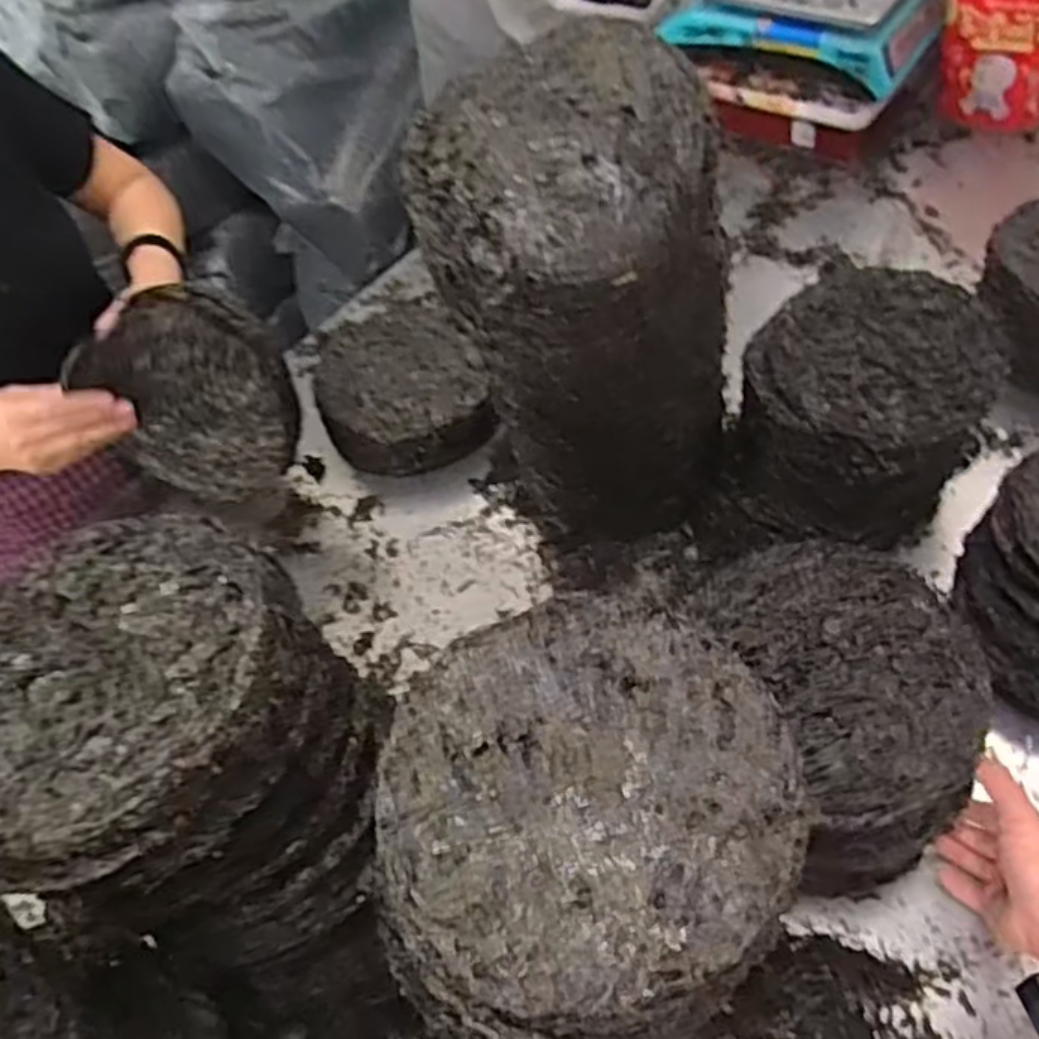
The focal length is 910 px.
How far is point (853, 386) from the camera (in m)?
0.768
